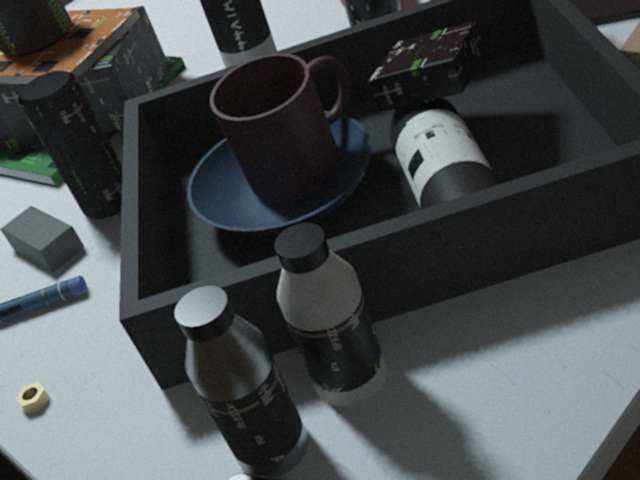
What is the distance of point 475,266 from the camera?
0.59 m

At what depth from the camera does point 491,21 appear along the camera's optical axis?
2.597 ft

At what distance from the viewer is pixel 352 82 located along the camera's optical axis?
80.7cm

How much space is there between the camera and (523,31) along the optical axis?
804 millimetres

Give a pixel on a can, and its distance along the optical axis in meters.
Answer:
(75, 142), 0.736 meters

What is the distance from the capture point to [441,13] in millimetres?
778

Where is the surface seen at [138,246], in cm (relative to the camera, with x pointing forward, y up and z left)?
(61.9, -0.5, 13.2)

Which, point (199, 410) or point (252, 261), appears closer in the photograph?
point (199, 410)

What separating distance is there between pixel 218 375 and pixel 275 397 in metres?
0.04

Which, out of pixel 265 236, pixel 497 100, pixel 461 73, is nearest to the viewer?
pixel 461 73

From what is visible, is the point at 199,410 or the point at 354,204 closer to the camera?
the point at 199,410

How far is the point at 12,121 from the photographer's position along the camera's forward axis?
88.8cm

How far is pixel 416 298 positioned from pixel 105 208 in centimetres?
33.2

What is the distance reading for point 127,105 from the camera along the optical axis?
786 millimetres

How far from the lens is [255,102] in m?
0.73

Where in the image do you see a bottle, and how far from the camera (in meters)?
[328,318], 0.501 meters

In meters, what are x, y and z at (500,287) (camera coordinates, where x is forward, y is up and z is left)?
(0.597, -0.033, -0.127)

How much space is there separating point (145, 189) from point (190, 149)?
0.13 metres

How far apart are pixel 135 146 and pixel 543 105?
13.98 inches
